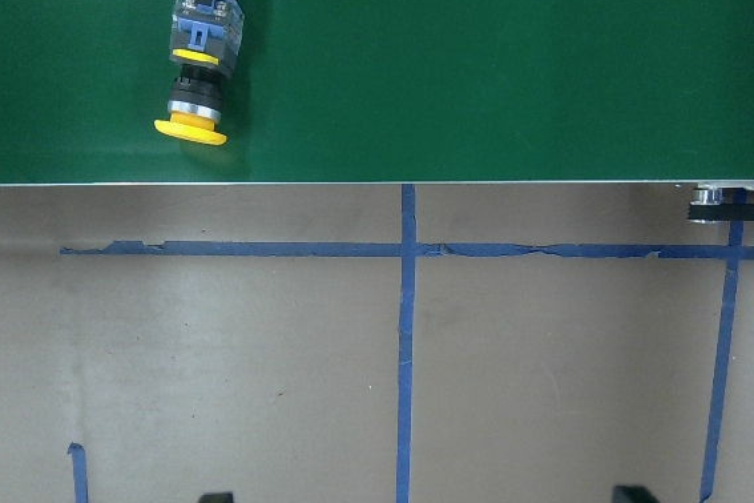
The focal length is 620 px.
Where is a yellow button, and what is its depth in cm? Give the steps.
Position in the image: (198, 80)
Edges: (175, 61), (233, 70)
Span in pixels = sqrt((233 - 175)**2 + (70 - 61)**2) = 59 px
Real span ~ 3.1 cm
Depth = focal length * real span / span in pixels = 620 * 3.1 / 59 = 32.6 cm
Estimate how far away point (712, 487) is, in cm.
47.9
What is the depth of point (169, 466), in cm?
47.1
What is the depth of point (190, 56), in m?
0.334
